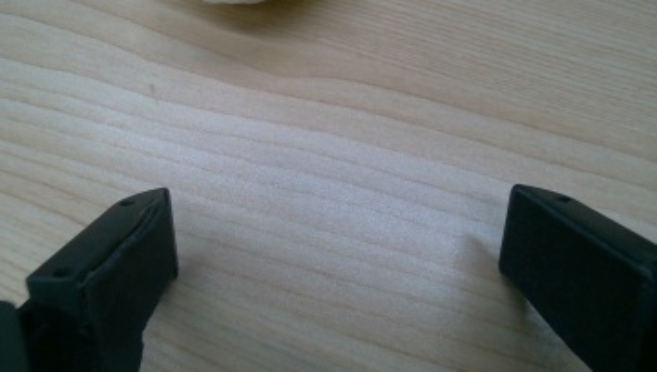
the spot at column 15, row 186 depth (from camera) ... 10.7 centimeters
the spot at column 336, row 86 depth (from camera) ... 13.0 centimeters
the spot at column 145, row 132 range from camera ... 11.8 centimeters
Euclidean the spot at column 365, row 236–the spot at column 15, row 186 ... 10.0 centimeters
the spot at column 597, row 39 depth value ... 14.6 centimeters
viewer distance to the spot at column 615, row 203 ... 11.6 centimeters
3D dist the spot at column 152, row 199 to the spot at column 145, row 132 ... 4.8 centimeters
